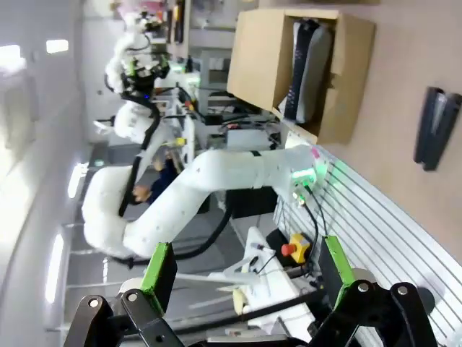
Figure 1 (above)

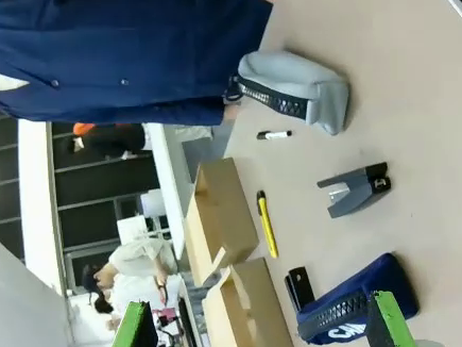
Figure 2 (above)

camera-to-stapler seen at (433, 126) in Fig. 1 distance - 28 cm.
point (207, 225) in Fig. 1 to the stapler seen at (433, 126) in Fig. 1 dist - 348 cm.
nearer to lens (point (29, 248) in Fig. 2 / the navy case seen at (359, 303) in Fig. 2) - The navy case seen at (359, 303) in Fig. 2.
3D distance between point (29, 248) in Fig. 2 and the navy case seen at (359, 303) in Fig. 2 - 575 cm.
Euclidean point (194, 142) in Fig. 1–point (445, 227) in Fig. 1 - 213 cm.
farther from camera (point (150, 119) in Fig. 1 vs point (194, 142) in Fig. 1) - Point (194, 142) in Fig. 1.
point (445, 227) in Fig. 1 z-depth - 29 cm.
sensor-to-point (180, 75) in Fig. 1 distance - 203 cm.
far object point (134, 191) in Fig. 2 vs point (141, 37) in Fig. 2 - Point (134, 191) in Fig. 2.
